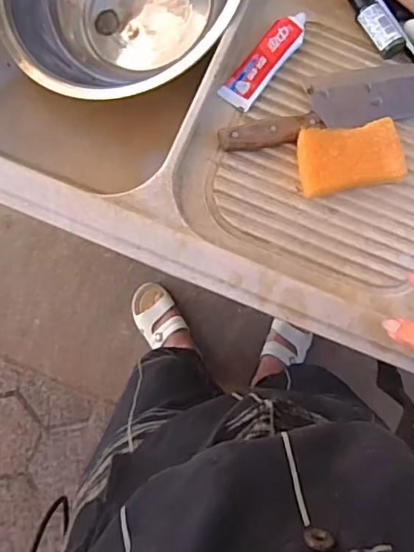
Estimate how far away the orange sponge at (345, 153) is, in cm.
60.6
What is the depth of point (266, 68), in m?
0.635
